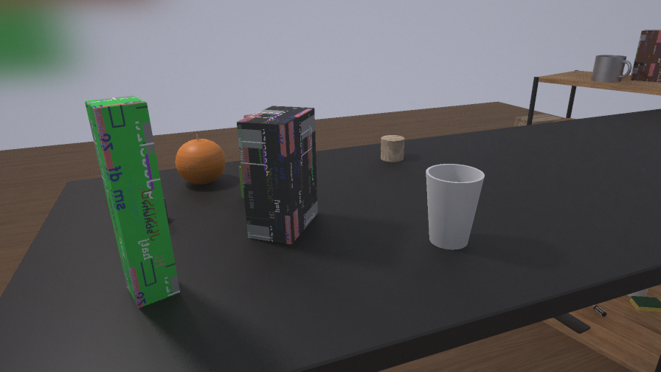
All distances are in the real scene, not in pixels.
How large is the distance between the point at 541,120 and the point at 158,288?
2093 mm

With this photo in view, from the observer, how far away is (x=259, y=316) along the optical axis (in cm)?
41.7

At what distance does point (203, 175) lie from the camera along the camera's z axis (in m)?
0.716

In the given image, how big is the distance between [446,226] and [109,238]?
43.9 centimetres

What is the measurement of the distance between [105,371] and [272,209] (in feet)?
0.812

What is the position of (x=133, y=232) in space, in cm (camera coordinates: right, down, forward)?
(-18.7, 4.4, 40.5)

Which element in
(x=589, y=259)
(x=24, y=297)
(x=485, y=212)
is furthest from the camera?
(x=485, y=212)

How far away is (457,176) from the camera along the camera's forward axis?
0.547 meters

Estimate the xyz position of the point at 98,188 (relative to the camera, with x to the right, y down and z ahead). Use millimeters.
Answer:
(-402, 4, 741)

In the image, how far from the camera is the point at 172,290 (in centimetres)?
44.7

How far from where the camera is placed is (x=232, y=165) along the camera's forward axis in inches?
33.22

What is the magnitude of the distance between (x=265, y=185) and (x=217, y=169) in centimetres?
23.3

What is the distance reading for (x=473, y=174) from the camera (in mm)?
531

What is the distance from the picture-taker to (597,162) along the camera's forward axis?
2.711ft

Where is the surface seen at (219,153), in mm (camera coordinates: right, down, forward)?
(-190, -55, 731)

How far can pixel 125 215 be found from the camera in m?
0.396

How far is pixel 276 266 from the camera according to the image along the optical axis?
0.500m

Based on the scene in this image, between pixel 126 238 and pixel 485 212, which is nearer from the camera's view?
pixel 126 238

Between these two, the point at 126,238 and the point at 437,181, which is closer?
the point at 126,238

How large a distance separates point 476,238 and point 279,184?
0.863 ft

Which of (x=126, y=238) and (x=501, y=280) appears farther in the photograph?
(x=501, y=280)

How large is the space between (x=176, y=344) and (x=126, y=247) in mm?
103

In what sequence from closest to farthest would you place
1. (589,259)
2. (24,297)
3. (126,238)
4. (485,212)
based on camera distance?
(126,238), (24,297), (589,259), (485,212)
